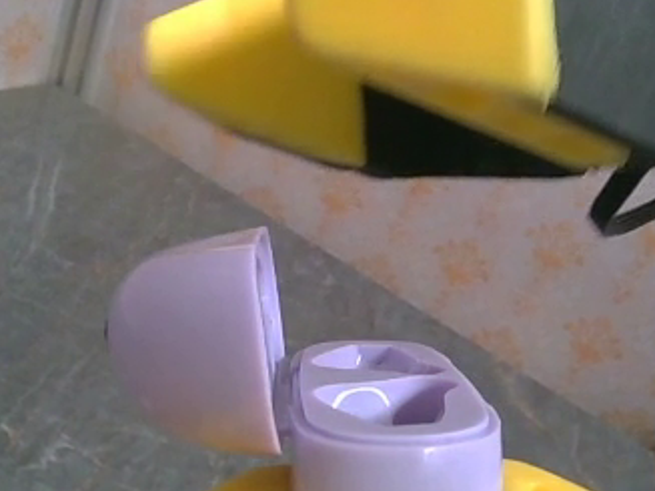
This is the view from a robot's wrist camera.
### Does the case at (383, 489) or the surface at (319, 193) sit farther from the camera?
The surface at (319, 193)

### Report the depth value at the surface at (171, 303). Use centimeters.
Approx. 7.6 cm

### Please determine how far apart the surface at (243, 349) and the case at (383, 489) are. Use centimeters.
Approx. 1.8 cm

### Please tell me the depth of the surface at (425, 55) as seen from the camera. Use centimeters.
Approx. 10.8 cm

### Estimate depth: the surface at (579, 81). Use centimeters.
Approx. 10.7 cm

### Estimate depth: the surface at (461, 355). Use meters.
Approx. 0.683 m

